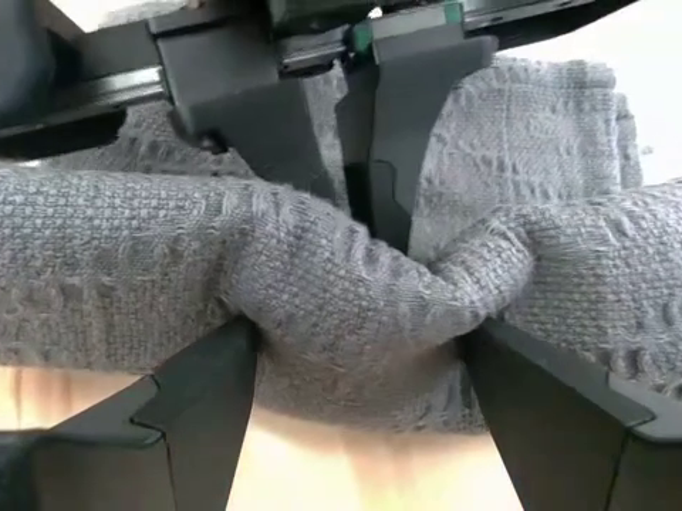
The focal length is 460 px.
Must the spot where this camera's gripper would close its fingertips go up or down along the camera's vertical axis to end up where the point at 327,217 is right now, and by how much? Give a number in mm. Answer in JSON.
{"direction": "up", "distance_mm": 27}

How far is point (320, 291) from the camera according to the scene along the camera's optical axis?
93 millimetres

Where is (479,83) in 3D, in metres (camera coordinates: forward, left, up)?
(0.193, -0.057, 0.072)

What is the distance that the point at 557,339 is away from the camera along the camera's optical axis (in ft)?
0.362

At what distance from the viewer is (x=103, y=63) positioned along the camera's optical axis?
10.6cm

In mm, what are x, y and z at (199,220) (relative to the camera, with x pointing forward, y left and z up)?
(92, 29, 7)

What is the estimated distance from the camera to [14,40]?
9.1 centimetres

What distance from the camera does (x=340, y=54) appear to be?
0.394 feet

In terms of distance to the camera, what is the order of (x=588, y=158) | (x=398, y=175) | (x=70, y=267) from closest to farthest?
(x=70, y=267) < (x=398, y=175) < (x=588, y=158)

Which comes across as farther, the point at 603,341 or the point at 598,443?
the point at 603,341

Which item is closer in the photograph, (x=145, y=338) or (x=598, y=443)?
(x=598, y=443)

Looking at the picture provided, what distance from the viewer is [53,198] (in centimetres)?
9.1

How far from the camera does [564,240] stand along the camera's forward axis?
0.109m

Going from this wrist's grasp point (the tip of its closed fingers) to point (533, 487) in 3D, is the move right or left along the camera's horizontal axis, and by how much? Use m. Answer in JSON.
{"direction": "right", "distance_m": 0.026}

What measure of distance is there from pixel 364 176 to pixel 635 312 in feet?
0.242

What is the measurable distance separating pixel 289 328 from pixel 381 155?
2.22 inches

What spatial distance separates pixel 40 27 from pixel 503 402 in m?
0.120

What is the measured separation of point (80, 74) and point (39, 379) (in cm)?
10.2

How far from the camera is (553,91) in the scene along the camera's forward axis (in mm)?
201

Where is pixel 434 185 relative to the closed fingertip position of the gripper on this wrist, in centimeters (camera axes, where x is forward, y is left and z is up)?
(6.6, -2.8, 4.6)

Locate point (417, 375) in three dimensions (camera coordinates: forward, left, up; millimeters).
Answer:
(109, -18, -28)

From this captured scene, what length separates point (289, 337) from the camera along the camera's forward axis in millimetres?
94

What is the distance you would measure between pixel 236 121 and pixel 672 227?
108 millimetres

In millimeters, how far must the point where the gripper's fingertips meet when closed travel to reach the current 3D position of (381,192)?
42

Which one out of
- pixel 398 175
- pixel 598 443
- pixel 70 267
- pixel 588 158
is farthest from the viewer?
pixel 588 158

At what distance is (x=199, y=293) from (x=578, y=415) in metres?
0.074

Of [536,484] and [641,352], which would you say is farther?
[641,352]
